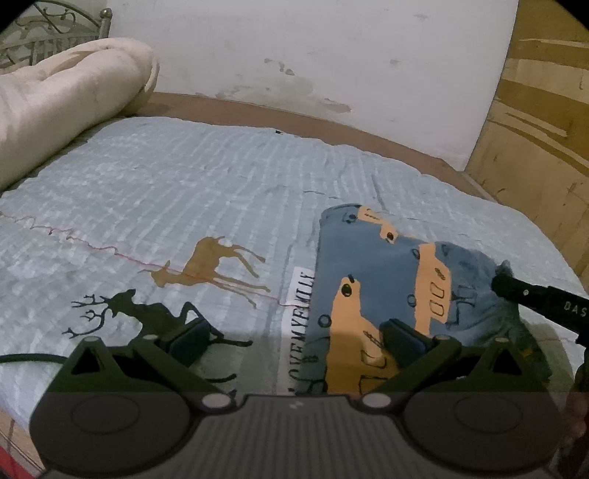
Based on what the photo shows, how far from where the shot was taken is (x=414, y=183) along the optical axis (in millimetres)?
488

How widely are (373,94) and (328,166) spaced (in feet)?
3.37

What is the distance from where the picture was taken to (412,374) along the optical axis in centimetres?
6.9

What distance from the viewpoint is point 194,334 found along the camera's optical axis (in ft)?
0.38

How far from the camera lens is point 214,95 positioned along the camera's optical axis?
1.25 metres

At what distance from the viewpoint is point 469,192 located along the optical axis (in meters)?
0.88

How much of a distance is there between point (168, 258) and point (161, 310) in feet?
0.18

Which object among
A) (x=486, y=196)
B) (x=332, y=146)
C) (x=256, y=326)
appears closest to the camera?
(x=256, y=326)

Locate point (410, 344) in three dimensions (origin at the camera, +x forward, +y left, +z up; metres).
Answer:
(0.108, -0.050, -0.040)

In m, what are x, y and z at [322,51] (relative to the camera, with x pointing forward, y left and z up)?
(1.073, -0.124, 1.001)

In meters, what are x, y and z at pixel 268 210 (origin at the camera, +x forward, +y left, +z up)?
(0.296, 0.032, 0.048)

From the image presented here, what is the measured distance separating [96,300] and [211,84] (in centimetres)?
145.7

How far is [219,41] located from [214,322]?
4.909 feet

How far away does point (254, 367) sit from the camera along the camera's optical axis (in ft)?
0.45

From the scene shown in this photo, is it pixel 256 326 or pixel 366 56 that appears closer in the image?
pixel 256 326

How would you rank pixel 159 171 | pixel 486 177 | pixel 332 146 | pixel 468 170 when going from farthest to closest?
pixel 468 170 → pixel 486 177 → pixel 332 146 → pixel 159 171

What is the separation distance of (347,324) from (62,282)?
19.8 cm

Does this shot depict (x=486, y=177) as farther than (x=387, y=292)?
Yes

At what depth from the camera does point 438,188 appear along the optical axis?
51.0 centimetres

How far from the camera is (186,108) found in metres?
0.92

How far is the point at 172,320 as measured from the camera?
0.486 ft

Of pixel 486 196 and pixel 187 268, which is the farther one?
pixel 486 196

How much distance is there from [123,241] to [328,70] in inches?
52.63
